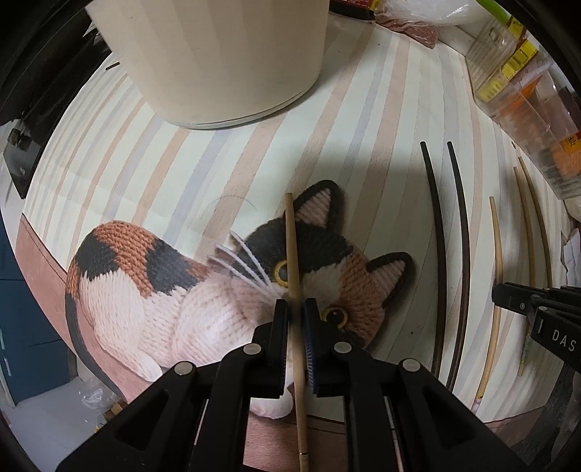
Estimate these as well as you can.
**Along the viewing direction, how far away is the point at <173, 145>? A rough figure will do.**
14 centimeters

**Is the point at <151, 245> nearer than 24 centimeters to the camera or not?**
yep

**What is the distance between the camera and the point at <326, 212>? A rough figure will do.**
13 centimeters

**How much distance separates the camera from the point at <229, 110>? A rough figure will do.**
12 centimeters

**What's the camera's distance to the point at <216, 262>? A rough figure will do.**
13 centimeters

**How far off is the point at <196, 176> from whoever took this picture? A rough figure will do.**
14 centimeters

